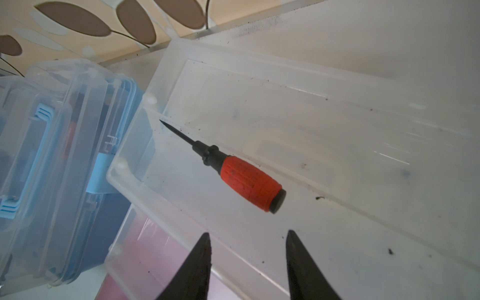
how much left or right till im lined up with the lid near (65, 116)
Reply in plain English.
The lateral shift required before the jaws line up with the lid near (65, 116) is 21.5 cm to the left.
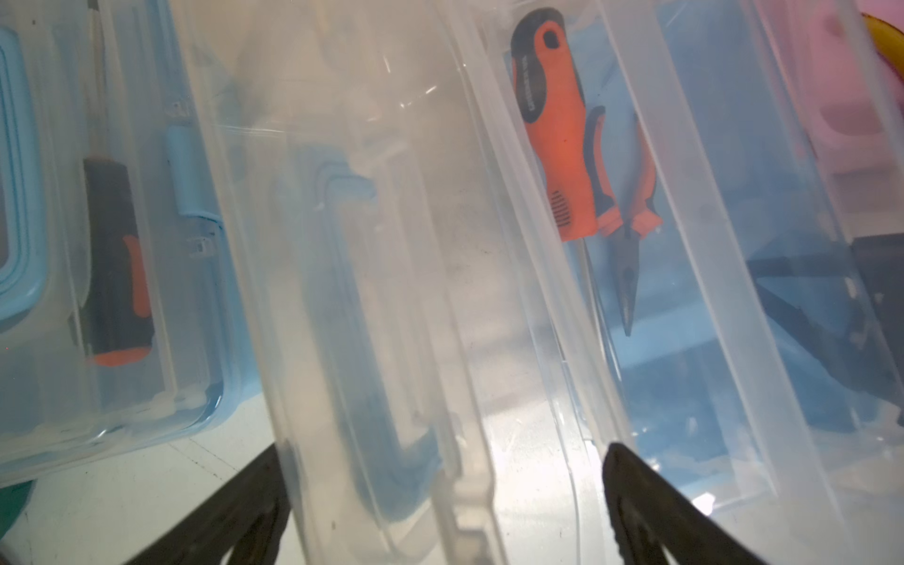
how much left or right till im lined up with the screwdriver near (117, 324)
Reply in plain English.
The lateral shift required before the jaws line up with the screwdriver near (117, 324) is 15.6 cm to the left.
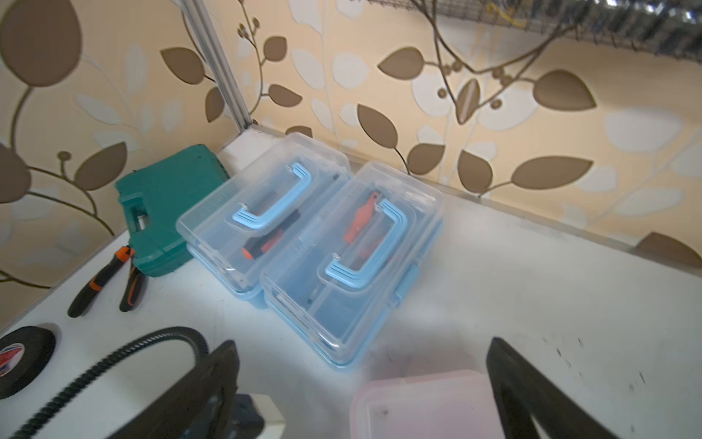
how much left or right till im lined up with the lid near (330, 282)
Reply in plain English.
The lateral shift required before the jaws line up with the lid near (330, 282) is 3.1 cm to the left.
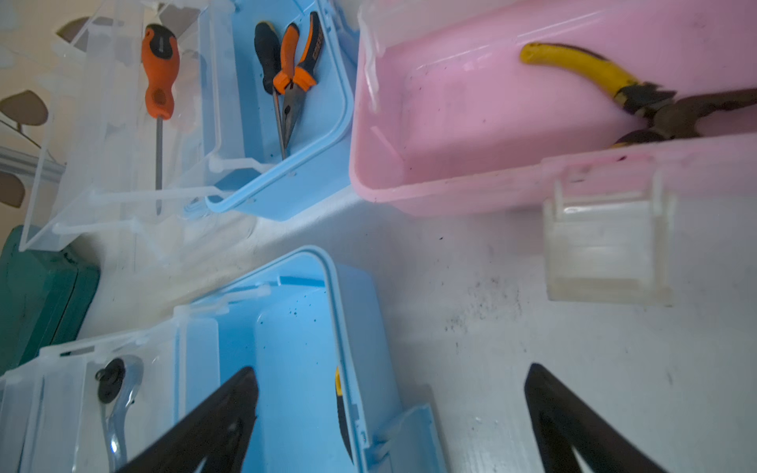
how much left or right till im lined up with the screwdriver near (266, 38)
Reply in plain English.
The lateral shift required before the jaws line up with the screwdriver near (266, 38) is 13.6 cm to the left.
